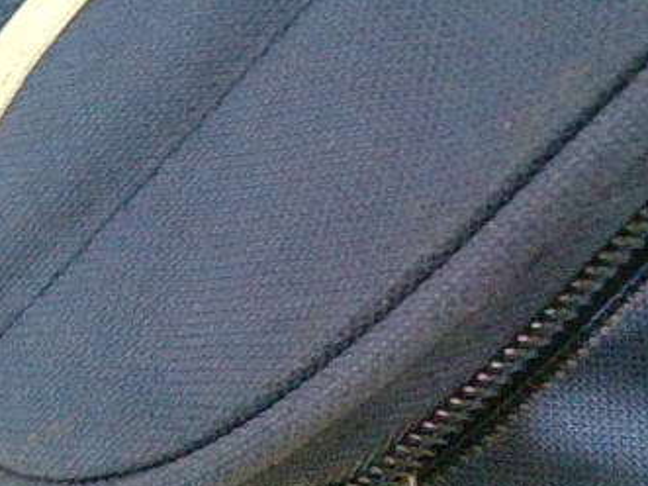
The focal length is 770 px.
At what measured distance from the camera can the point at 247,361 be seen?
0.275ft

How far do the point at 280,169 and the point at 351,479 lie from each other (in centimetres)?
3.6

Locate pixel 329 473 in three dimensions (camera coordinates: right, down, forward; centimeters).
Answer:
(0.1, 2.5, 8.4)

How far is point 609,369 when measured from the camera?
0.321ft

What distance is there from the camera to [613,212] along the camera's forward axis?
0.261ft

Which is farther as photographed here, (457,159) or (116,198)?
(116,198)

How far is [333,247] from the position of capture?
0.276 feet

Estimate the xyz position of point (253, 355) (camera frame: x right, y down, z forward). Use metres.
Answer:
(-0.008, 0.012, 0.084)

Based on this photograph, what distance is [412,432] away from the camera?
0.281ft

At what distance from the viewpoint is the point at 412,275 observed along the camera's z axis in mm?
79

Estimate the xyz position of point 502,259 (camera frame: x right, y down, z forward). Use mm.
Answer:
(18, 2, 77)

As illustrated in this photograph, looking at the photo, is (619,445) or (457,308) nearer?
(457,308)

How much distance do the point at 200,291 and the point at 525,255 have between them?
0.038 m

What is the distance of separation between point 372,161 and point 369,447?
3.2 cm

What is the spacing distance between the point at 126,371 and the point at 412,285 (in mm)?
36

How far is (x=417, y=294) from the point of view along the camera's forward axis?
0.257ft

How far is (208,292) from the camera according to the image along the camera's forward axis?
0.296 ft

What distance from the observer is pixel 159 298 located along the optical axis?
0.306ft

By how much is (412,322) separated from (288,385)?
0.048 feet
